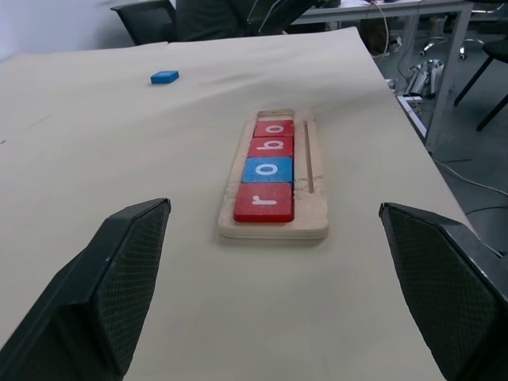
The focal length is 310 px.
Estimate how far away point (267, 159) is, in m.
0.218
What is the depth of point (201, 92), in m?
0.388
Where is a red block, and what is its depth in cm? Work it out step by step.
Pixel: (262, 202)
Edges: (236, 203), (292, 203)
Apparent size = 292 - 236 = 56 px
Real size ≈ 3.2 cm
Depth = focal length × real size / apparent size = 310 × 3.2 / 56 = 17.7 cm
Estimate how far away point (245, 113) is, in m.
0.316
